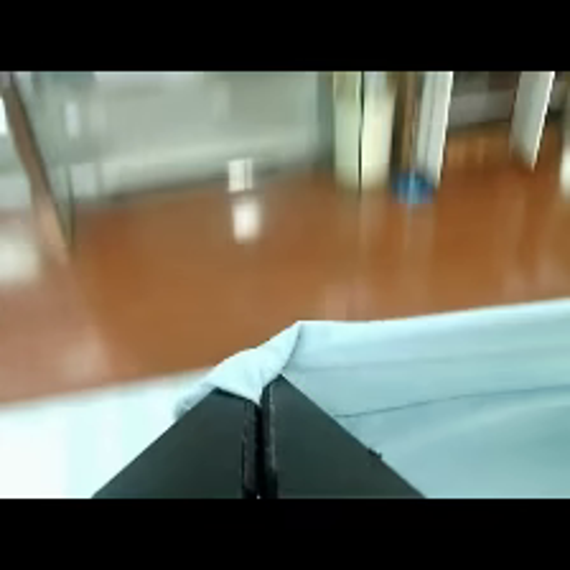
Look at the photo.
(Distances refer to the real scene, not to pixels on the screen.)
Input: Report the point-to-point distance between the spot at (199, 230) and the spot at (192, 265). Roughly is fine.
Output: Roughly 13 centimeters.
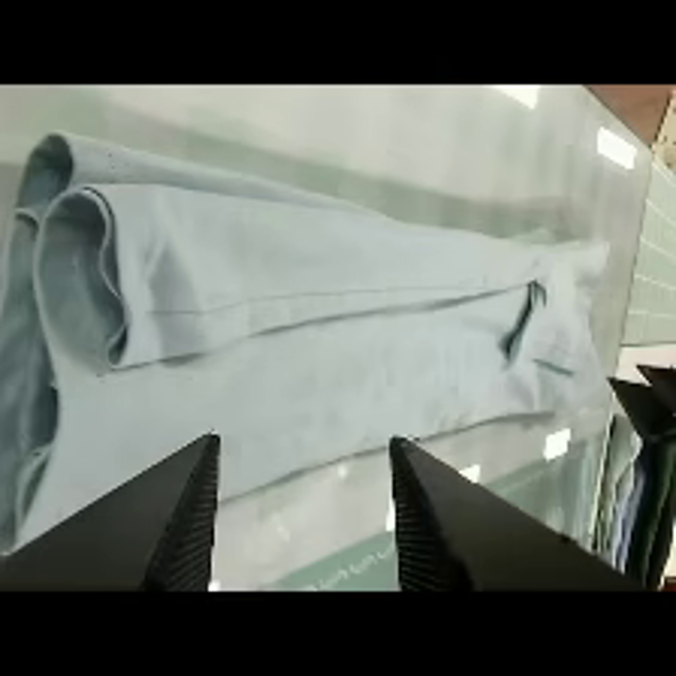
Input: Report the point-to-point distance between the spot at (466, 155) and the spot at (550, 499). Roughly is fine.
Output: Roughly 46 centimeters.
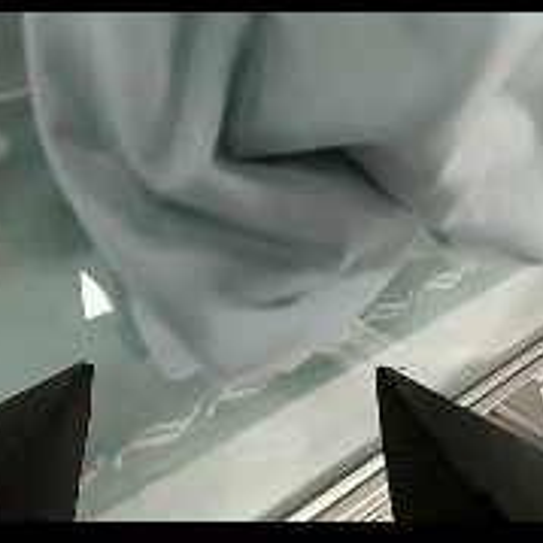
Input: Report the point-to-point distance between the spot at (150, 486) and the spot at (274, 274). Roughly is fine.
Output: Roughly 8 centimeters.
